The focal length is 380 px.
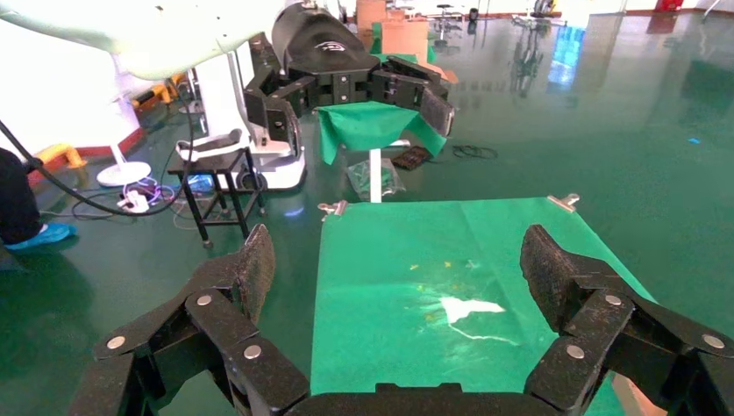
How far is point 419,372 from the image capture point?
21.31 inches

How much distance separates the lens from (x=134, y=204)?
2187 mm

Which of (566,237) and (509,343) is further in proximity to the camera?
(566,237)

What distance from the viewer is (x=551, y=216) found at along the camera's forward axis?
861mm

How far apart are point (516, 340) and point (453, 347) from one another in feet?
0.323

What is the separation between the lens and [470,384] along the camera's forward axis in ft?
1.704

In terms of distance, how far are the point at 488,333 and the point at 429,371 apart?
11.9 cm

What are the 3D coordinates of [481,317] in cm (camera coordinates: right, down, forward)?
(18.8, 17.9, 62.0)

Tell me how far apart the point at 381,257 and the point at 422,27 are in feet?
9.510

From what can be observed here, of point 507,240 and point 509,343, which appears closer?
point 509,343

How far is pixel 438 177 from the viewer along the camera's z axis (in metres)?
2.533

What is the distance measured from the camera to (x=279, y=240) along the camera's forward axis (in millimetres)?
1878

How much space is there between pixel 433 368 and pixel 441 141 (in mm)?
1409

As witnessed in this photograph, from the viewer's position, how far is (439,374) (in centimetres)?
53.6

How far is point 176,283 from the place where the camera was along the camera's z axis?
1.710 metres

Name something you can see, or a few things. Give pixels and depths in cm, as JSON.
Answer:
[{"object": "cloth", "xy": [408, 286], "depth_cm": 68.5}]

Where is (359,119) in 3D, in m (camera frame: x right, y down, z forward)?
(-0.031, -0.396, 1.725)
